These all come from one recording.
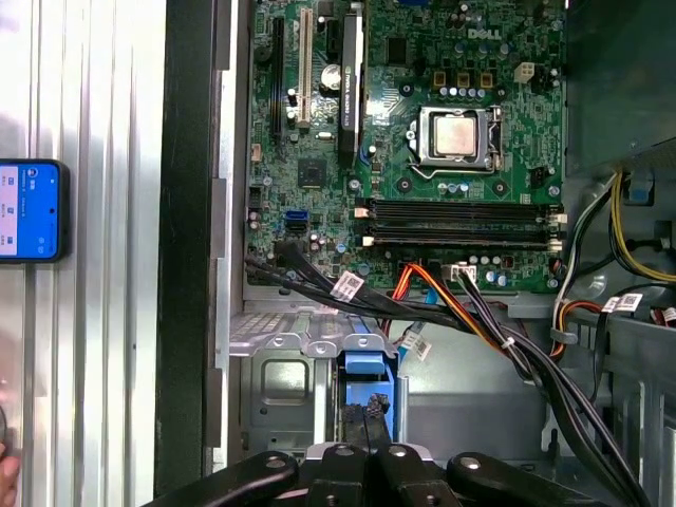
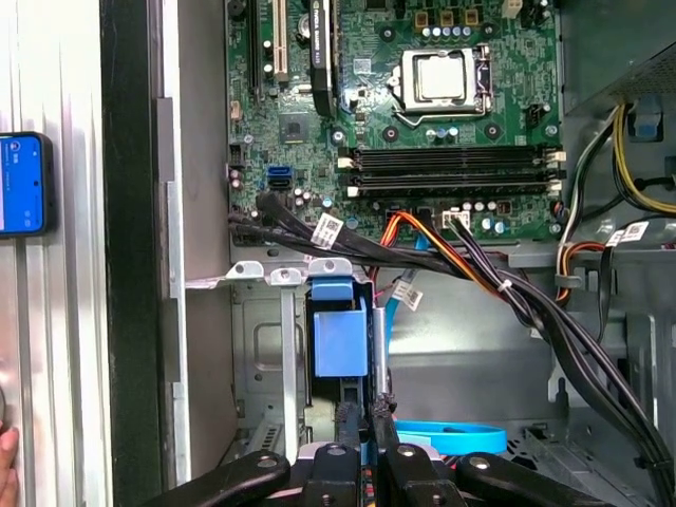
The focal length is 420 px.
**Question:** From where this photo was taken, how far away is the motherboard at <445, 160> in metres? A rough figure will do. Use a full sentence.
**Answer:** The distance between the lens and the motherboard at <445, 160> is 0.30 m.

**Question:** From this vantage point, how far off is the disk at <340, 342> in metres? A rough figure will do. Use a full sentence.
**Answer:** From the lens, the disk at <340, 342> is about 0.17 m away.

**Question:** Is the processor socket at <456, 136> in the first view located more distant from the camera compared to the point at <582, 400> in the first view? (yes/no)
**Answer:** yes

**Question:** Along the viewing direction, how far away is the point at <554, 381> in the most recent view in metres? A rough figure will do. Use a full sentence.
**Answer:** The camera is separated from the point at <554, 381> in the most recent view by 0.26 m.

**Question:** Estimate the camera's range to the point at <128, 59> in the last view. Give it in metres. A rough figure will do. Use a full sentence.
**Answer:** The distance from the camera to the point at <128, 59> in the last view comes out to 0.15 m.

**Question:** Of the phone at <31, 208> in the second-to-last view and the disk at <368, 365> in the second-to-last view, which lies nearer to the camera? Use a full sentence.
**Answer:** Comparing the phone at <31, 208> in the second-to-last view and the disk at <368, 365> in the second-to-last view, the smaller distance from the camera belongs to the disk.

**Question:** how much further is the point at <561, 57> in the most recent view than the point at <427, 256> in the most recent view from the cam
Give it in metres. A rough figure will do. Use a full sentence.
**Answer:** Taking the point at <427, 256> in the most recent view as the reference, the point at <561, 57> in the most recent view is farther away by 0.05 m.

